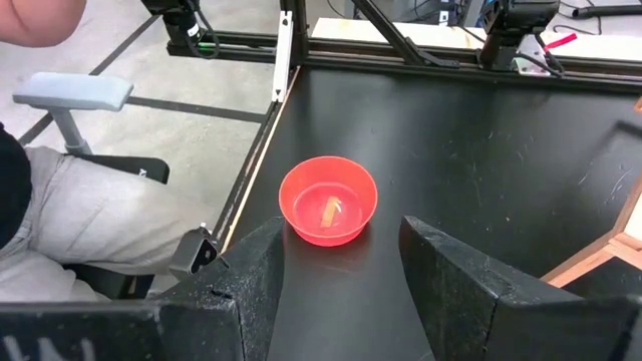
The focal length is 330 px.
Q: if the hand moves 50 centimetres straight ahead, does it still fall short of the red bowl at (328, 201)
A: no
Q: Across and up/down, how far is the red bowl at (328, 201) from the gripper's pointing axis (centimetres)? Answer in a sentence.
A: It's 0.1 centimetres to the left and 12.6 centimetres down.
